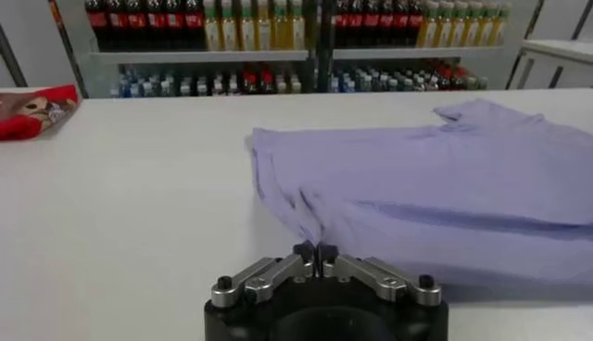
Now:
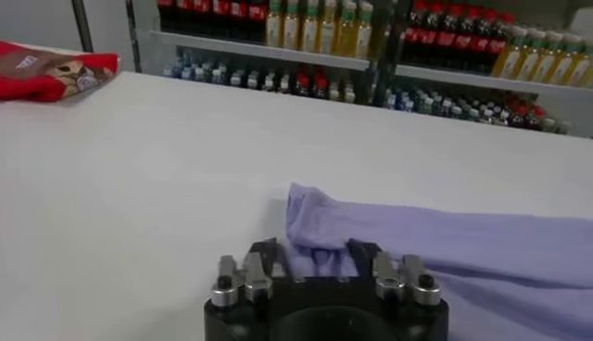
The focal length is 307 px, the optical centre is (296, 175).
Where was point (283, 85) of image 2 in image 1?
[233, 86]
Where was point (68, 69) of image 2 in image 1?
[35, 106]
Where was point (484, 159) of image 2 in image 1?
[406, 121]
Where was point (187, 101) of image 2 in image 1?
[153, 116]
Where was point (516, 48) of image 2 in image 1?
[432, 20]
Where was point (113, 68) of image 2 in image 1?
[74, 97]
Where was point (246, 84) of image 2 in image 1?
[196, 91]
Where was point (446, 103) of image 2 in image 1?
[383, 77]
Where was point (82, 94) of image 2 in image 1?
[54, 127]
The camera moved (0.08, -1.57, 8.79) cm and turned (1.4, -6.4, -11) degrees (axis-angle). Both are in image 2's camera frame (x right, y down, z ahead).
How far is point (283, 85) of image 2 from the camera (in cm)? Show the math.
Same point in image 1: (233, 86)
Lens distortion: small
With the camera's turn undone = (233, 86) rotated by (-1.4, 6.4, 11) degrees = (285, 88)
Parallax in y = 88 - 85 = 3 px, too small to triangulate
Depth: about 132.5 cm
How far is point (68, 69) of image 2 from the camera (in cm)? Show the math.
Same point in image 1: (35, 106)
Lens distortion: small
With the camera's turn undone = (35, 106) rotated by (-1.4, 6.4, 11) degrees = (106, 78)
Parallax in x = 106 - 68 = 38 px
Pixels from centre = 106 - 296 = -190 px
Depth = (focal length * move right - pixels from centre * move ahead) / parallax = (307 * 0.08 - (-190) * 8.79) / 38 = (24.56 - (-1670.1)) / 38 = 1694.66 / 38 = 44.6 cm
